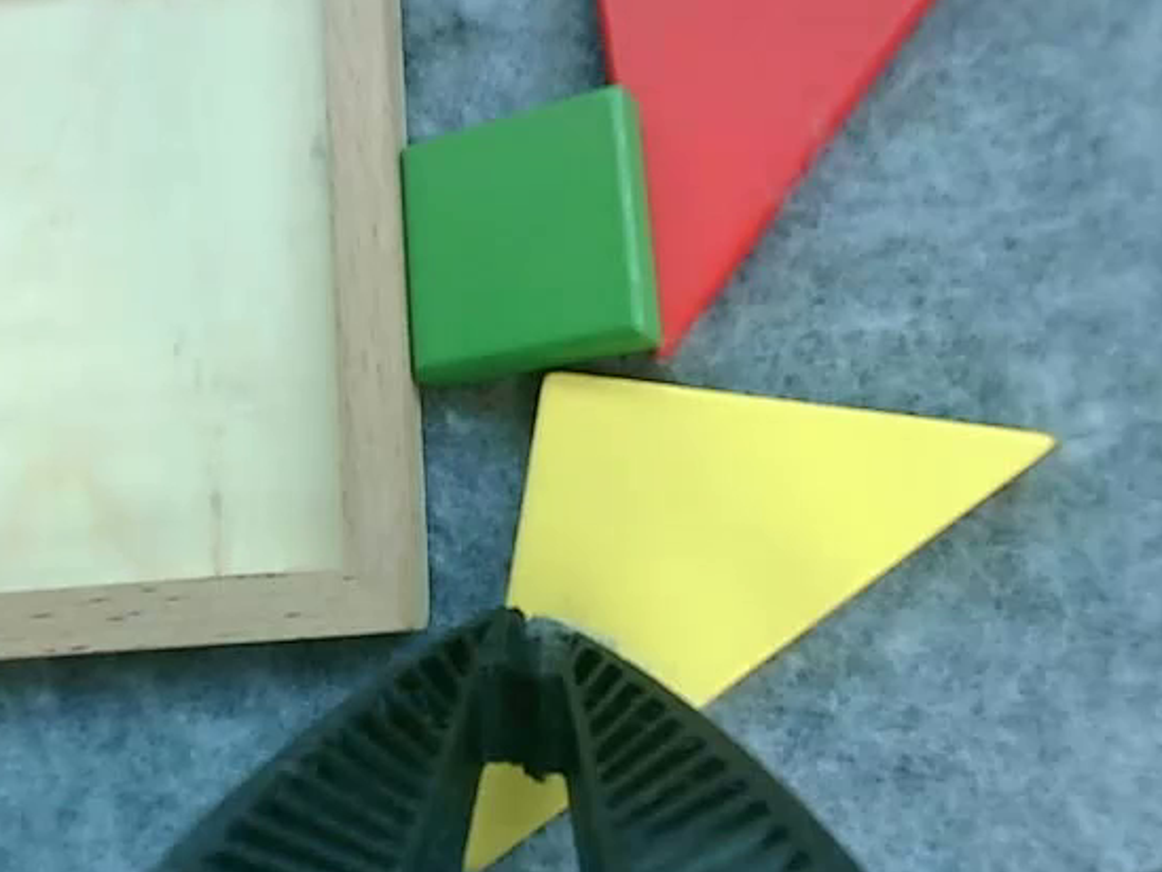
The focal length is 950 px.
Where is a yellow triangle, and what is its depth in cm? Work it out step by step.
Position in the image: (701, 521)
Opposite edges: (762, 661), (795, 402)
Size in the image = sqrt((795 - 762)**2 + (661 - 402)**2) = 261 px
Actual size ~ 3.4 cm
Depth = focal length * actual size / size in the image = 950 * 3.4 / 261 = 12.4 cm
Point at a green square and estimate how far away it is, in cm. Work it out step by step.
Position in the image: (523, 204)
Opposite edges: (512, 117), (540, 367)
Size in the image = sqrt((540 - 512)**2 + (367 - 117)**2) = 252 px
Actual size ~ 3.5 cm
Depth = focal length * actual size / size in the image = 950 * 3.5 / 252 = 13.2 cm
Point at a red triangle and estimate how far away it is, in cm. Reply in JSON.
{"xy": [743, 49], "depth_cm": 13.5}
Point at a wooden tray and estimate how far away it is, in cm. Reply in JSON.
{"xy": [155, 441], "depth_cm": 14.0}
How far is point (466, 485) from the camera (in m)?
0.139
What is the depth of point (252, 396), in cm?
13.8
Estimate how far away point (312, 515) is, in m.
0.134
